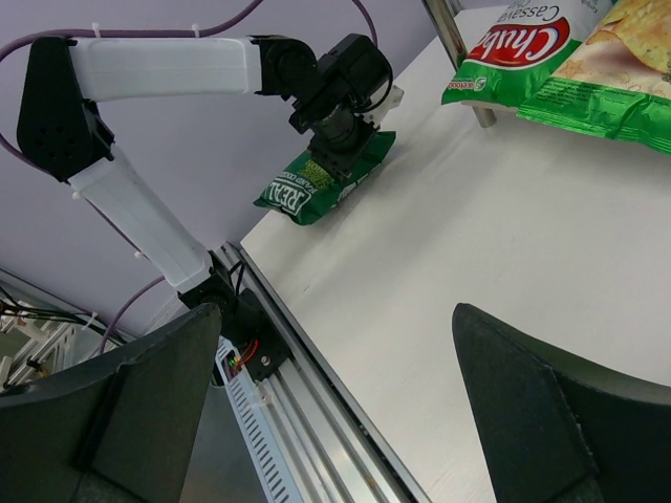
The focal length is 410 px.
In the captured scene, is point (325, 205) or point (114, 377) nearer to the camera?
point (114, 377)

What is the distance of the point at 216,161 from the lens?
2.686 ft

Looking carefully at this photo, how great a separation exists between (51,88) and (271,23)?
496 mm

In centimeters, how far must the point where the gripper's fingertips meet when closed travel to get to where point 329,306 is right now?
44.6

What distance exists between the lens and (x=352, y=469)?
42.5 centimetres

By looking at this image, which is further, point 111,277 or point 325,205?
point 111,277

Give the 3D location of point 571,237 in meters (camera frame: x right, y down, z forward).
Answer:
(0.247, -0.020, 0.434)

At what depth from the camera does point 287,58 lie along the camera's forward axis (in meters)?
0.443

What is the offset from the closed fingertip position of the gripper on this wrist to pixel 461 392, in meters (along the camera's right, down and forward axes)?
(0.123, 0.117, 0.258)

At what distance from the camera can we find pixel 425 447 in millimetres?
397

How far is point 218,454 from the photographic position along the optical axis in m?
0.550

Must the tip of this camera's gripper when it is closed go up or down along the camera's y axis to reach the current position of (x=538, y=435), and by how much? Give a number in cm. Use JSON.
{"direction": "down", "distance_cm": 1.8}

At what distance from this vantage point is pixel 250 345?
0.628m

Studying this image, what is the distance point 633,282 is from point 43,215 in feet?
2.859

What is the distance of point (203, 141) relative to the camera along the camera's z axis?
0.791 m

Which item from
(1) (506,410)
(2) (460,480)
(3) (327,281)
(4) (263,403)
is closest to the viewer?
(1) (506,410)

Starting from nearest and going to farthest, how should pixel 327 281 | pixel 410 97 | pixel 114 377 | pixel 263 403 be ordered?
pixel 114 377, pixel 263 403, pixel 327 281, pixel 410 97

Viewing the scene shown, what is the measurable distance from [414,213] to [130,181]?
0.372 meters

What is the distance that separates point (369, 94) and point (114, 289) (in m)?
0.647

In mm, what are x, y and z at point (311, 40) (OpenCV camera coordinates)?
(-55, -427, 808)

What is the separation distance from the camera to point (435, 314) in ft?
1.566

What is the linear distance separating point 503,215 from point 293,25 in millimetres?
562

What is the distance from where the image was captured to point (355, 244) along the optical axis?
0.637 metres

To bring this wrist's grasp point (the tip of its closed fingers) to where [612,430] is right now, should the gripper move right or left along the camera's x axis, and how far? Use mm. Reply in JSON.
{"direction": "right", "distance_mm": 43}

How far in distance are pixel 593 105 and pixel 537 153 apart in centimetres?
15.7

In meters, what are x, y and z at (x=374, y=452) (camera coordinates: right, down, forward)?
(0.037, 0.208, 0.433)

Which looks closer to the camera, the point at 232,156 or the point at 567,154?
the point at 567,154
